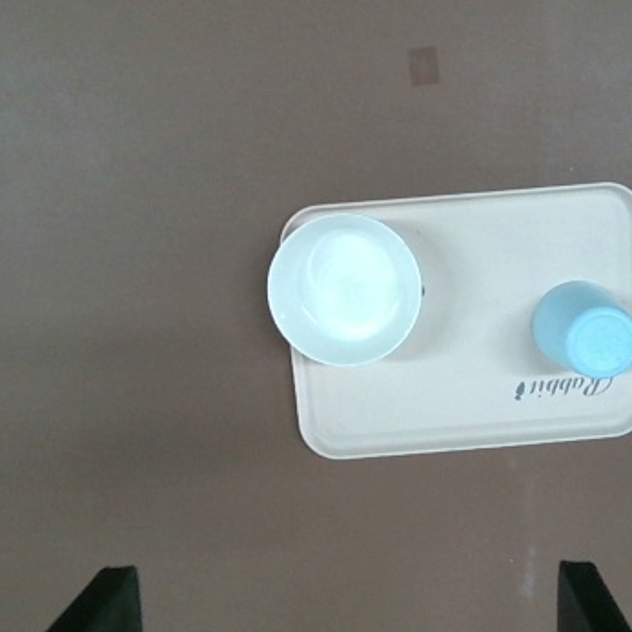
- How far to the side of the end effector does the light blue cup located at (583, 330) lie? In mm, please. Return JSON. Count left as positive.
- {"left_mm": -146}
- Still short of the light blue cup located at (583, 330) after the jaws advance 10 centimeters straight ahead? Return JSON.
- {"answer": true}
